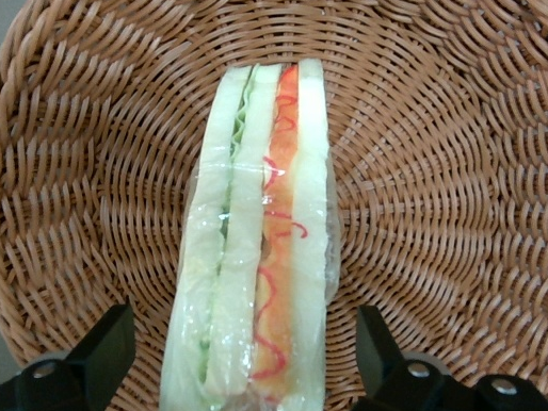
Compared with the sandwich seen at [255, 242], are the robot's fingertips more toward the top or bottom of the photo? bottom
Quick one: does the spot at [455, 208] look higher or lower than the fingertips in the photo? higher
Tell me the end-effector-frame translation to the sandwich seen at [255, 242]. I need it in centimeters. 0.4 cm right / 3.6 cm up / 1.8 cm back
